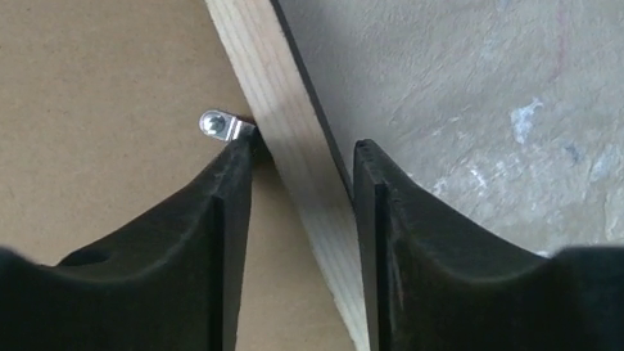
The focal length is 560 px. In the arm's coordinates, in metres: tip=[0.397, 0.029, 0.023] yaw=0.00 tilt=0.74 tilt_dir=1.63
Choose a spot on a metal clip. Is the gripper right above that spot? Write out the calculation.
Metal clip: at (218, 125)
Spot straight below the gripper: (302, 151)
Gap right in the picture ≈ -0.025 m
Gap up in the picture ≈ 0.005 m
Picture right, in the arm's axes = (cos(yaw), sin(yaw)) = (cos(0.00), sin(0.00)) = (1.000, 0.000)
Picture up, in the arm's axes = (-sin(yaw), cos(yaw)) = (0.000, 1.000)
Move = gap right × picture right + gap up × picture up = -0.025 × (1.000, 0.000) + 0.005 × (0.000, 1.000) = (-0.025, 0.005) m
Target = tip + move = (0.397, 0.029) + (-0.025, 0.005) = (0.372, 0.034) m
Distance to move = √((-0.025)² + 0.005²) = 0.025 m
Lined up (within 0.02 m)? 0.025 ≥ 0.02, so no
